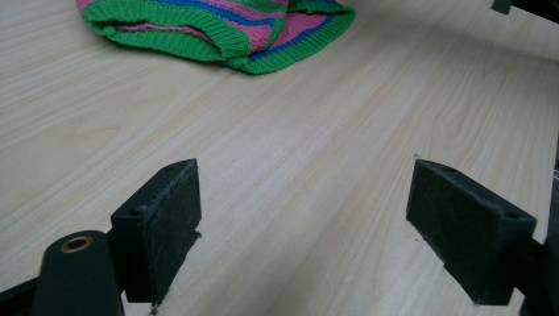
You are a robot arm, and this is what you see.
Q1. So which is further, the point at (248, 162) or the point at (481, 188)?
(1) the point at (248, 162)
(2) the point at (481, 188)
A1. 1

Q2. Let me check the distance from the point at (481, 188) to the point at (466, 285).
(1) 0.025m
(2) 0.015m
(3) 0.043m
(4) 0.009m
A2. 1

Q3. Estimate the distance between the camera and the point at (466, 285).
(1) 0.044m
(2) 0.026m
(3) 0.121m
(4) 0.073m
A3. 4

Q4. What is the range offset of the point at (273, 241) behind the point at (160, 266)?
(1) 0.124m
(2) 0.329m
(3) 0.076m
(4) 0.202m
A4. 3

